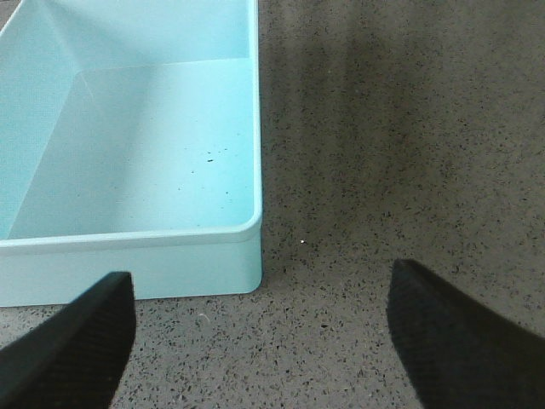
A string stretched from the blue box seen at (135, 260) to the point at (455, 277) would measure 23 cm.
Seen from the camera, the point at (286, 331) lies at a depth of 30 cm.
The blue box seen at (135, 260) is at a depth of 26 cm.
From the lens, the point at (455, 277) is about 31 cm away.
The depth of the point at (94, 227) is 36 cm.
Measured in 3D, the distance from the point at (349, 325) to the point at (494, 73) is 33 cm.
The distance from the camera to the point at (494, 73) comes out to 45 cm.
